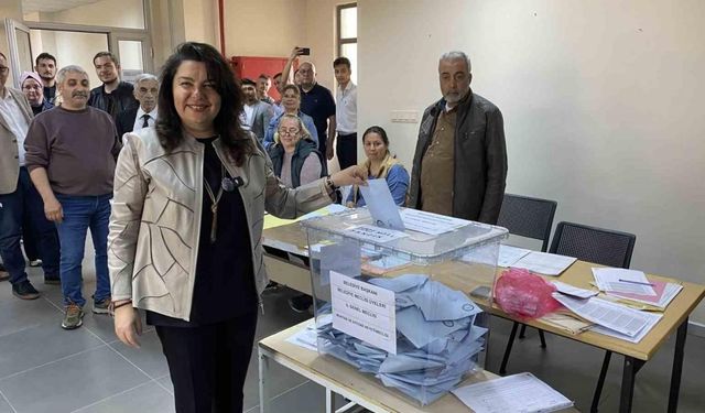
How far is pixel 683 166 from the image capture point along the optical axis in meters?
2.84

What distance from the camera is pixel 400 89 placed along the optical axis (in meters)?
4.04

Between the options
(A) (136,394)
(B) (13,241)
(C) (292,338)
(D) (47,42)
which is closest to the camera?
(C) (292,338)

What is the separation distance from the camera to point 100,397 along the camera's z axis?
2.34 meters

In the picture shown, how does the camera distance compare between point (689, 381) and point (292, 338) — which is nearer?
point (292, 338)

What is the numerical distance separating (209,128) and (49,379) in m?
1.89

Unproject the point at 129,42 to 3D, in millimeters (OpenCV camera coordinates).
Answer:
(-2875, -2115, 6625)

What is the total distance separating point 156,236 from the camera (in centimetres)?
128

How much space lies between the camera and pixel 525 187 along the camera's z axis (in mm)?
3488

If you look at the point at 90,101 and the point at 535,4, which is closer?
the point at 535,4

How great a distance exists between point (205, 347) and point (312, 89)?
4065 millimetres

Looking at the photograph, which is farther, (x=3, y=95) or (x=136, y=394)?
(x=3, y=95)

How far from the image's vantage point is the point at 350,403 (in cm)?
191

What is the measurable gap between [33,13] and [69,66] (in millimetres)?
4065

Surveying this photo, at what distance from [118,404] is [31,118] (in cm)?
227

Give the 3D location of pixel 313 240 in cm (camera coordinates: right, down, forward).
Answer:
(-11, 9, 141)

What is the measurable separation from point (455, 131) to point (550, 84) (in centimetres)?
110

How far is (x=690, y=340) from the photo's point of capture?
292cm

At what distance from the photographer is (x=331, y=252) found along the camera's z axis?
1357 mm

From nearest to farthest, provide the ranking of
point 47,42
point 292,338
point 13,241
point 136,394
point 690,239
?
point 292,338
point 136,394
point 690,239
point 13,241
point 47,42

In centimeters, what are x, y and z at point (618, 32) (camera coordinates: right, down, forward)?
(153, -100, 295)

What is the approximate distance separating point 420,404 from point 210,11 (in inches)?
248

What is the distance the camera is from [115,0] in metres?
6.64
